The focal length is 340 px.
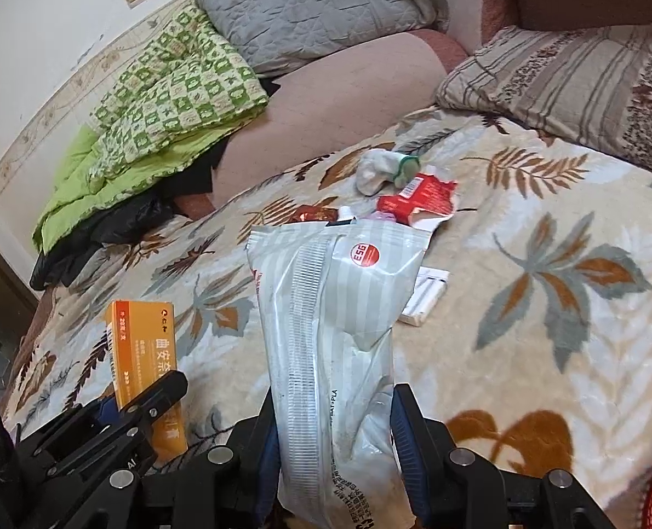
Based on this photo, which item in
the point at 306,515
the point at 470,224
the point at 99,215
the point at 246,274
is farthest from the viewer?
the point at 99,215

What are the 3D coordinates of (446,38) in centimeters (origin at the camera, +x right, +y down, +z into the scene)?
(30.0, -59.9, 68.8)

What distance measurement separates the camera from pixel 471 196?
359 millimetres

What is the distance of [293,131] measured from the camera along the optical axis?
2.272ft

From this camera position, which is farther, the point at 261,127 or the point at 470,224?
the point at 261,127

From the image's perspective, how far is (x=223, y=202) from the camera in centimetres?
74.9

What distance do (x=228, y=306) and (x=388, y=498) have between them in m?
0.316

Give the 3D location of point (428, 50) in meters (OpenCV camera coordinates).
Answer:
(0.238, -0.528, 0.667)

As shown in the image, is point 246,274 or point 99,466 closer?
point 99,466

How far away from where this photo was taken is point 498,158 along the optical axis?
393 mm

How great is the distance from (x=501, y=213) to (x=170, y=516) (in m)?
0.355

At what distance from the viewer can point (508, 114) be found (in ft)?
1.564

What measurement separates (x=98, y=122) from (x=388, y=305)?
1.005 metres

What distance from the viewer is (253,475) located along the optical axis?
67 millimetres

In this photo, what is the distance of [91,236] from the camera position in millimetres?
665

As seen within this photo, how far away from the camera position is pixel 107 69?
0.750 m

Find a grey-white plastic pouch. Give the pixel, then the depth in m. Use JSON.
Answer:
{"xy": [333, 343], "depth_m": 0.101}

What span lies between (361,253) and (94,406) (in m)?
0.205
